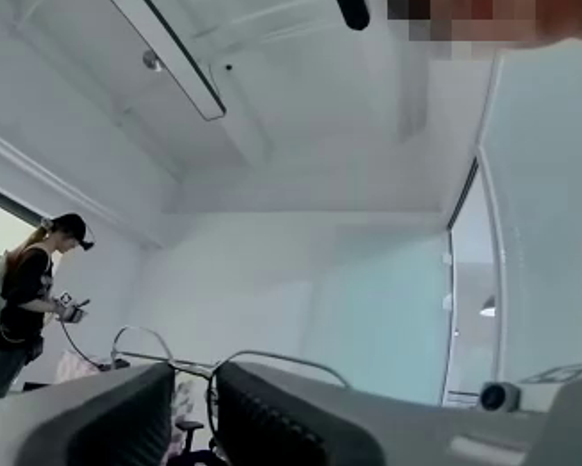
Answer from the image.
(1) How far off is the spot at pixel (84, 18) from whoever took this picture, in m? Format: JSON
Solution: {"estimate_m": 1.541}
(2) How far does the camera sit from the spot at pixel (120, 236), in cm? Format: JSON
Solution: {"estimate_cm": 292.8}
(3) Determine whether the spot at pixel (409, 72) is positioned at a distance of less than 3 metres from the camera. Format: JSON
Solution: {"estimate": true}
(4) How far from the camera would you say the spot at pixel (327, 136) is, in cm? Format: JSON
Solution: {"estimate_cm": 296.6}
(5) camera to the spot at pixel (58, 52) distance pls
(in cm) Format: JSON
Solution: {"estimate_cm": 171.3}
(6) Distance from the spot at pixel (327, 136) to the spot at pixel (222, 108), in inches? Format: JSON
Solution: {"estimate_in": 51.5}
